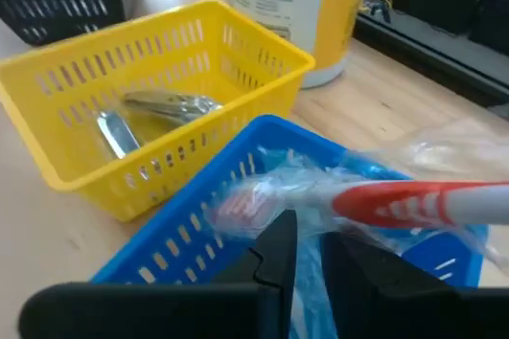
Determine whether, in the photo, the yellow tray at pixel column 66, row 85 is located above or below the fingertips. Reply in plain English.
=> The yellow tray at pixel column 66, row 85 appears above the fingertips in the photo.
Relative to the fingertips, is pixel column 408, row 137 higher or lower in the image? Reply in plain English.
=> In the image, pixel column 408, row 137 appears higher than the fingertips.
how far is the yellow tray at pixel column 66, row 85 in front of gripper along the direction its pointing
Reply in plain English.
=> Along the tool axis, the yellow tray at pixel column 66, row 85 sits beyond the tool tip by 10.7cm.
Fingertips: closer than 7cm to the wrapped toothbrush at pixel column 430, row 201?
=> Yes
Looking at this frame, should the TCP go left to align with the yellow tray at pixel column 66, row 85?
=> Yes
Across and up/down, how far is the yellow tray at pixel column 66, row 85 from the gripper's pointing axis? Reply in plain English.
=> Aligning the claw with the yellow tray at pixel column 66, row 85 in the gripper's frame takes 15.0cm to the left and 3.6cm up.
